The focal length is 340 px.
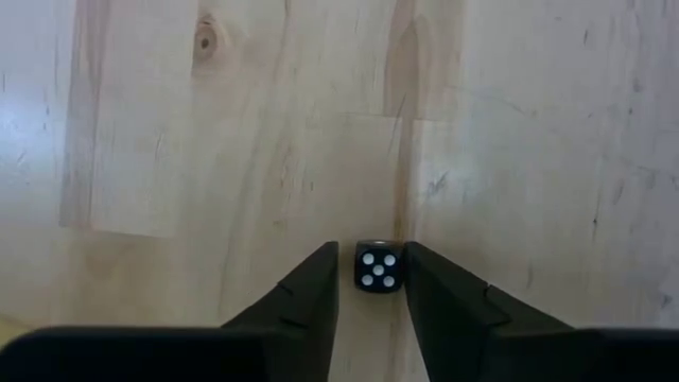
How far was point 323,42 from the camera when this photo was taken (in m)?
0.11

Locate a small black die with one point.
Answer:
(379, 268)

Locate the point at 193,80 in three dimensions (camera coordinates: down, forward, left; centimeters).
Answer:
(-3.8, 11.3, 4.9)

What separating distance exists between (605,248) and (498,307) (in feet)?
0.21

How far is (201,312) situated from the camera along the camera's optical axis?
4.49 inches

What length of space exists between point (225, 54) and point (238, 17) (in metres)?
0.01

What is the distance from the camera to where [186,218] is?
0.11m

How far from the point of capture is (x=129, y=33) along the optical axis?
115 millimetres

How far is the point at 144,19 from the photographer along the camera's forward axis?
0.376 feet

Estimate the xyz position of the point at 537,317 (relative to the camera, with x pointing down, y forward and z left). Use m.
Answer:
(0.022, 0.061, -0.035)

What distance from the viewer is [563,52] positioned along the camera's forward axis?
4.10 inches

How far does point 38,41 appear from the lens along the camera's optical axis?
11.7 cm

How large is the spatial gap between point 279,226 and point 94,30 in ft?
0.30

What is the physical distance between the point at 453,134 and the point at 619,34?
0.06 m

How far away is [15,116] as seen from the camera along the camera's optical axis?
118 millimetres
